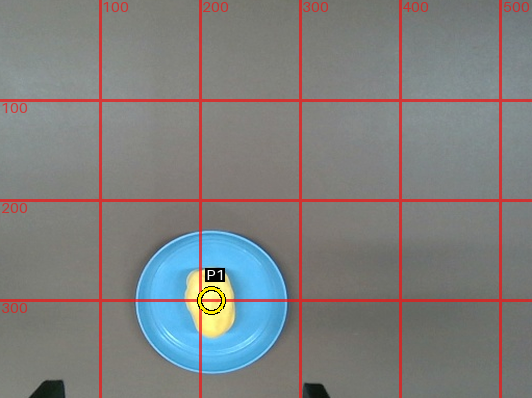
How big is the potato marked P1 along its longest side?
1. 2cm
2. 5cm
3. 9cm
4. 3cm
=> 3. 9cm
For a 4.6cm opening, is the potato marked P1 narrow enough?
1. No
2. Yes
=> 1. No
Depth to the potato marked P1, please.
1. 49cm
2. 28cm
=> 1. 49cm
